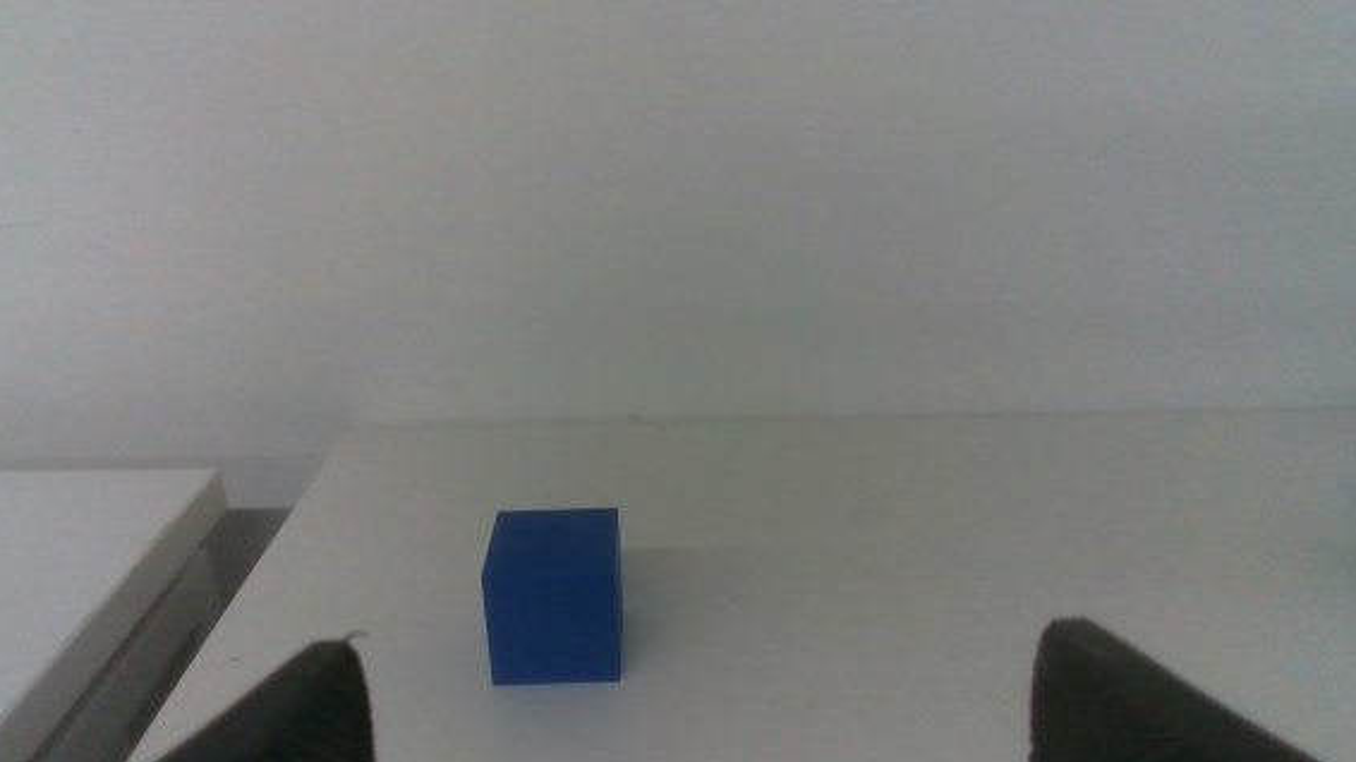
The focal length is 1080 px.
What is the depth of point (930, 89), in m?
0.566
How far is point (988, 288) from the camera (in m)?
0.611
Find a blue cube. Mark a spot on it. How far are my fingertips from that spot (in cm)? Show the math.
Where the fingertips would meet: pixel (701, 714), depth ~ 11.9 cm
Blue cube: pixel (552, 583), depth ~ 40.4 cm
Ahead = object depth - fingertip depth = 40.4 - 11.9 = 28.5 cm
Right of the fingertips ~ -4.6 cm
Down from the fingertips ~ 2.5 cm
Distance = sqrt(ahead**2 + right**2 + down**2) = sqrt(28.5**2 + (-4.6)**2 + 2.5**2) = 29.0 cm
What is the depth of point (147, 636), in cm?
51.2
